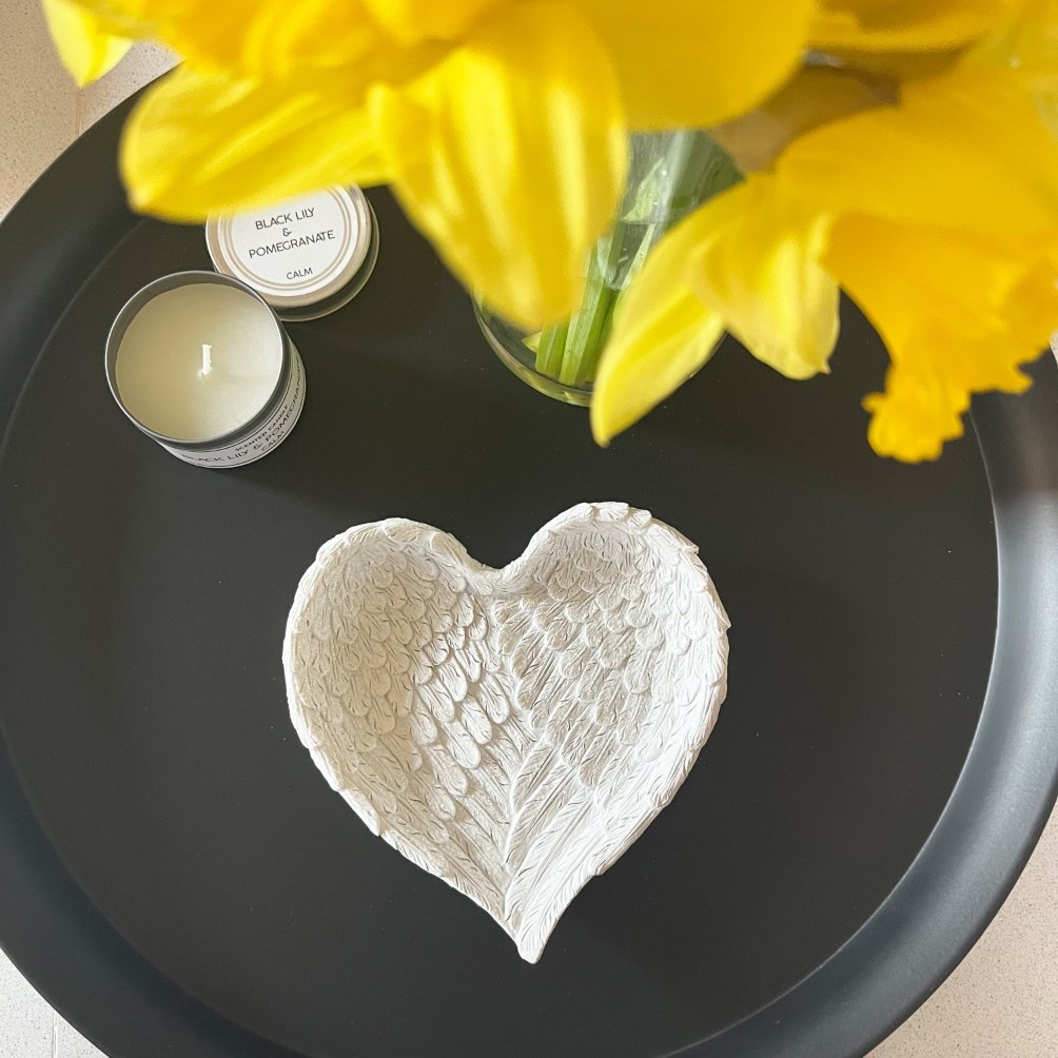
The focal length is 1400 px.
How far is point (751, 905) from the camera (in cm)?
48.5
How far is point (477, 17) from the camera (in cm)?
28.4
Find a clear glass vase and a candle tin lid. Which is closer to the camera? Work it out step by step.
Clear glass vase: pixel (613, 262), depth ~ 39.4 cm
Candle tin lid: pixel (300, 251), depth ~ 50.6 cm
Comparison: 39.4 < 50.6
Closer: clear glass vase
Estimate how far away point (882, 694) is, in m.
0.494
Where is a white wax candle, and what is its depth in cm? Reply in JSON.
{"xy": [199, 360], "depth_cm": 48.8}
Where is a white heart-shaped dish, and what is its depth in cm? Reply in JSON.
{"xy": [508, 698], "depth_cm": 47.0}
